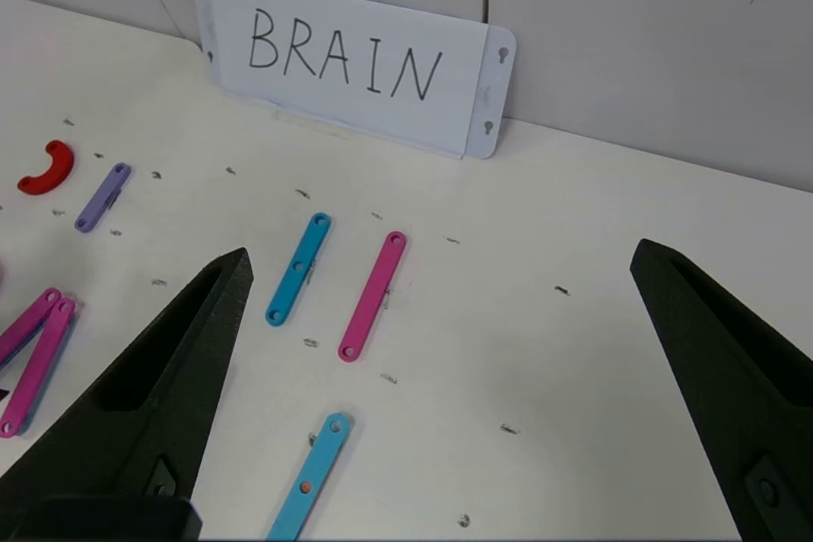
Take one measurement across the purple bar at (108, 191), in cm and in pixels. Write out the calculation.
Actual size ≈ 8.7 cm
Opposite edges: (80, 231), (127, 165)
Size in pixels = √((127 − 80)² + (231 − 165)²) = 81 px
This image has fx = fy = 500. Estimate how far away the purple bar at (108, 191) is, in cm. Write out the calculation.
Depth = focal length × actual size ÷ size in pixels = 500 × 8.7 ÷ 81 = 53.7 cm
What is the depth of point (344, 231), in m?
0.478
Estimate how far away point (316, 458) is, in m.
0.384
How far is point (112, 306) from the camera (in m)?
0.476
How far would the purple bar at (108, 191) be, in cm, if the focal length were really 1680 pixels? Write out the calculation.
Depth = focal length × actual size ÷ size in pixels = 1680 × 8.7 ÷ 81 = 180.4 cm
